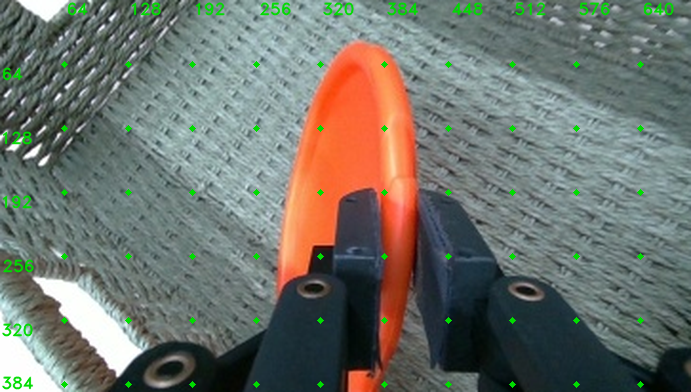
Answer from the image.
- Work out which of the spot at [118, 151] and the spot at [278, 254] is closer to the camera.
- The spot at [278, 254].
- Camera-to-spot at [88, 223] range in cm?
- Approximately 26.1cm.
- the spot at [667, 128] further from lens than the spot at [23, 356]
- No.
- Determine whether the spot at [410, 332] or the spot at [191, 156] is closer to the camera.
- The spot at [410, 332].
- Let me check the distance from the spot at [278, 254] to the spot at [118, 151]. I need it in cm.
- Approximately 15.6cm.
